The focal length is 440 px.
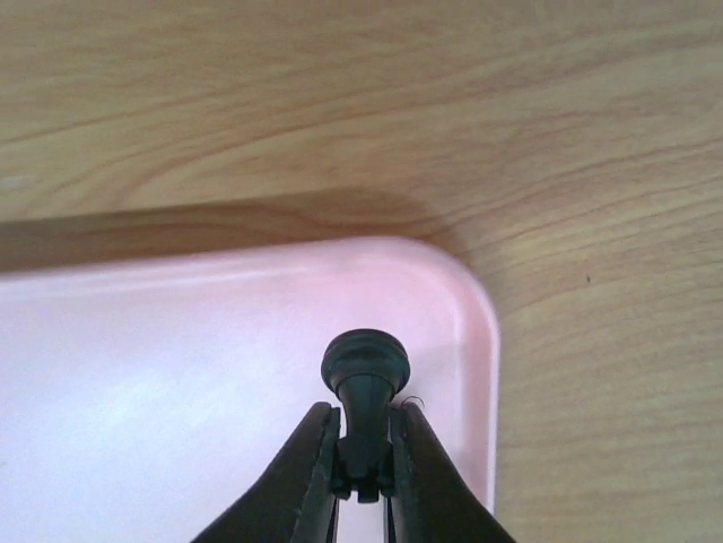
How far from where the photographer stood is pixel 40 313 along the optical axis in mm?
125

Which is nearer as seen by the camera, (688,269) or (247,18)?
(247,18)

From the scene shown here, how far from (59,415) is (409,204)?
12.6 centimetres

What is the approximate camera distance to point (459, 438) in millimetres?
151

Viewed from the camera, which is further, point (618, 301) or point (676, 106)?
point (618, 301)

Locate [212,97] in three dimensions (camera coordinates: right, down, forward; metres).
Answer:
(-0.037, -0.043, 0.110)

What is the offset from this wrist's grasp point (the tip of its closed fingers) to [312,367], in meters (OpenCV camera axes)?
(-0.016, -0.004, 0.042)

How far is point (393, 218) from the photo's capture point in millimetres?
125

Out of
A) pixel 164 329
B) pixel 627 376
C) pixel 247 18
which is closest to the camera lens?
pixel 247 18

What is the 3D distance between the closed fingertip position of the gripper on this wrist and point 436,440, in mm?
25

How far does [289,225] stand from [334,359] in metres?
0.043

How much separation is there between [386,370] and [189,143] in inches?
2.99

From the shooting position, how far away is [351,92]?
0.112 meters

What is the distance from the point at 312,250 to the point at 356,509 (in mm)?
100

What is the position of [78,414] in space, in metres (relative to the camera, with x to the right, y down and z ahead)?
(-0.089, 0.045, 0.138)

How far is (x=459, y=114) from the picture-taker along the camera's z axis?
11.6 centimetres

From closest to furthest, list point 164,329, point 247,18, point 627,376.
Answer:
point 247,18 < point 164,329 < point 627,376

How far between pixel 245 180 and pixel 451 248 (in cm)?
6.1

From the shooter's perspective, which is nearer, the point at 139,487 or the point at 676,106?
the point at 676,106

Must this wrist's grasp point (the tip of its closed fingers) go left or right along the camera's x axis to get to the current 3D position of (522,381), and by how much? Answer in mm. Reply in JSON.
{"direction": "right", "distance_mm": 53}

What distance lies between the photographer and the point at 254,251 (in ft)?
0.394

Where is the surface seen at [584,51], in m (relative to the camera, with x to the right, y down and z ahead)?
(0.057, -0.056, 0.112)

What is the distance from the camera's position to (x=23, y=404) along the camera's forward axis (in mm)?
135

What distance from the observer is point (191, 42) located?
0.105 meters

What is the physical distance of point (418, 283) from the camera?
0.426ft

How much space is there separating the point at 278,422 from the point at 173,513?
0.054 m

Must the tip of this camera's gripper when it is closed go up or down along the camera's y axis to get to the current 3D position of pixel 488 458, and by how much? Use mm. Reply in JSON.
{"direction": "down", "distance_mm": 31}
